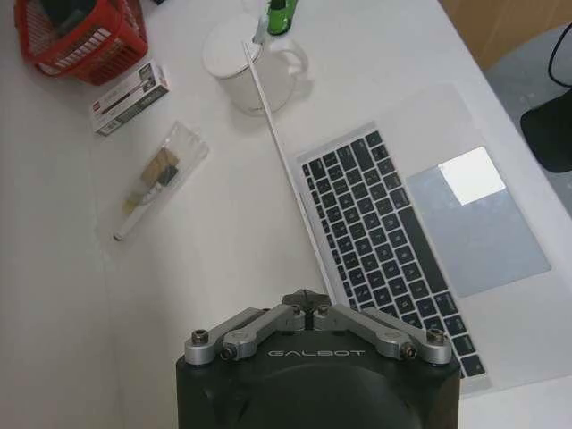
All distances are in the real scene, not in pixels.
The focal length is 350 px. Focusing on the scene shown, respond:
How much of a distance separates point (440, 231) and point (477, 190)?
56 millimetres

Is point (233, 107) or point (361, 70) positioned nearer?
point (361, 70)

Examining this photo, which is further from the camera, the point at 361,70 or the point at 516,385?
the point at 361,70

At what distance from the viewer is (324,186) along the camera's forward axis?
0.421 meters

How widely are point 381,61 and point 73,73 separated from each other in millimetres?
492

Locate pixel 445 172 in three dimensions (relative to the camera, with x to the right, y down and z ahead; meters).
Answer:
(0.169, -0.050, 0.375)

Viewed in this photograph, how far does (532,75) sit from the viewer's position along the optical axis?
835 millimetres

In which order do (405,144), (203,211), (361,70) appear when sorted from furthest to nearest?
(203,211), (361,70), (405,144)

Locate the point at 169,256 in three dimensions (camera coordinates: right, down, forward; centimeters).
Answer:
(-16.8, 5.3, 49.9)

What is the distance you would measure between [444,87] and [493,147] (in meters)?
0.092

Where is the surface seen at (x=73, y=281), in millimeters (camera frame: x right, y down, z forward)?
(-299, 88, 489)

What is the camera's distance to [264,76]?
1.376 feet

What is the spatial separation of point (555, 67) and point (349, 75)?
682mm

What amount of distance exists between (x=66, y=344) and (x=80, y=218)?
7.56 inches

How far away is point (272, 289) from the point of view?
0.430 m

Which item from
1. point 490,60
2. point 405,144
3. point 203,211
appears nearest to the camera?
point 405,144

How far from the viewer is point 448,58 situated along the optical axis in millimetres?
408

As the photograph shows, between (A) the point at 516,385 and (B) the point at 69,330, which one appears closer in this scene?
(A) the point at 516,385

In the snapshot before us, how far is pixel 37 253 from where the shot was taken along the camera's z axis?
45.8cm

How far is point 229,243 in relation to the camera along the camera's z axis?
467mm

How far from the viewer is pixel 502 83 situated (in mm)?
860

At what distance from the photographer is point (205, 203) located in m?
0.495

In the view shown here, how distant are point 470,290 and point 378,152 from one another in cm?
17.7
